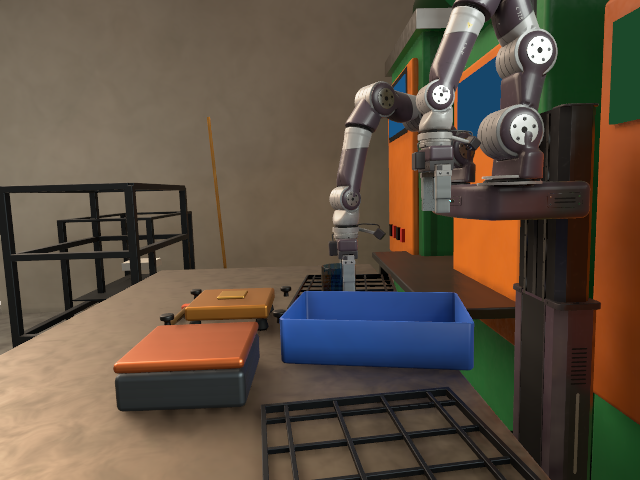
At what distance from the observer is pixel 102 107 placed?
14.586ft

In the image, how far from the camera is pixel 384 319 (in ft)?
3.42

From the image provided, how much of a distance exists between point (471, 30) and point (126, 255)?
1.99 metres

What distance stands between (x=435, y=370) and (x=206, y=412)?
1.331 feet

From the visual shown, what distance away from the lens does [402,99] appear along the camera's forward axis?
115.1 cm

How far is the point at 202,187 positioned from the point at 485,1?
4.01 m

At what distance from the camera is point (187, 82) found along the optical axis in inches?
174.73

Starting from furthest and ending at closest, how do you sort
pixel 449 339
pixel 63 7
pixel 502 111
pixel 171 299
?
pixel 63 7
pixel 171 299
pixel 502 111
pixel 449 339

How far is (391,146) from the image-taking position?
11.985 ft

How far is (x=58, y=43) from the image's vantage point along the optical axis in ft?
14.34

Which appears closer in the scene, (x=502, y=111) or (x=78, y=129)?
(x=502, y=111)

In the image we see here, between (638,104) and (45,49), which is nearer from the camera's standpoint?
(638,104)

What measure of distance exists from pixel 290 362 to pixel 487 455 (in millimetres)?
402

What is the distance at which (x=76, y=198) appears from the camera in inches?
178.67

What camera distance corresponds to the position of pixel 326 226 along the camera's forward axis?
462.9 cm

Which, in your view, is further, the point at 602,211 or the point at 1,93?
the point at 1,93

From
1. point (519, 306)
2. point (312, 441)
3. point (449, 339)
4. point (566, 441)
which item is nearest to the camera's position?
point (312, 441)

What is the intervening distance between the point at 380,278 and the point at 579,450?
2.581 ft

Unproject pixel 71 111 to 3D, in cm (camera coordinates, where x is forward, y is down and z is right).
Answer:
(444.3, -130.3, -252.0)

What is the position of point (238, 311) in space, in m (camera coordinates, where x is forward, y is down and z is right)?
(1.045, 0.171, -0.194)

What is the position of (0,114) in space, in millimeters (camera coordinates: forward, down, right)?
(4431, -1269, -3231)

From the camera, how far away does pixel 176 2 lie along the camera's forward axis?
171.37 inches

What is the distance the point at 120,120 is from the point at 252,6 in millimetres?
1759
